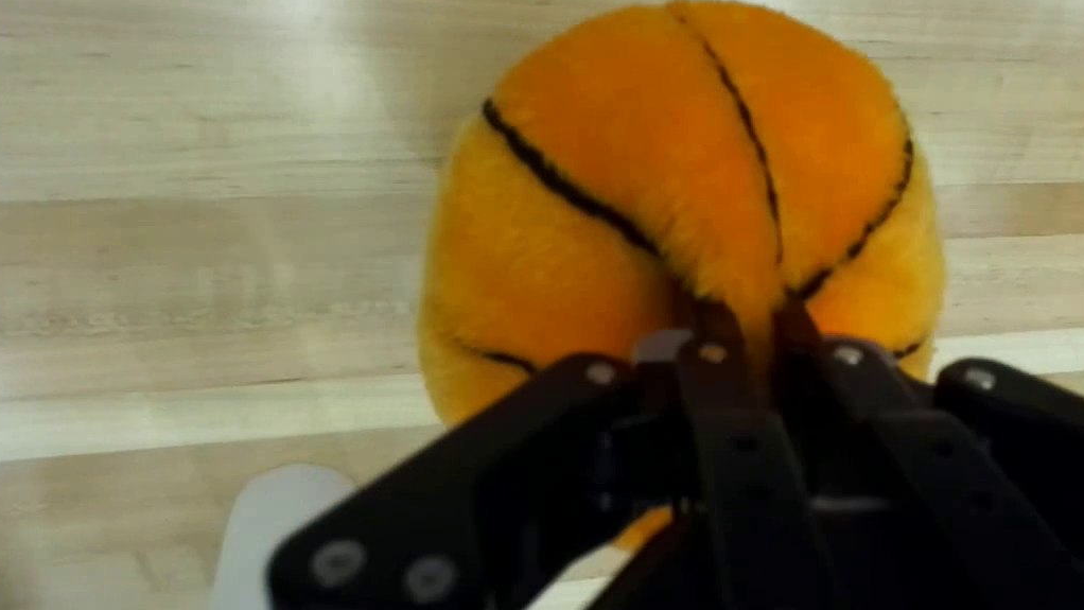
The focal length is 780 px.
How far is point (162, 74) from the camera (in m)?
0.24
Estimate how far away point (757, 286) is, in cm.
14.7
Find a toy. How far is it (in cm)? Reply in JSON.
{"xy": [687, 160], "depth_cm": 15.1}
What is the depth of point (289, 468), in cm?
31.4
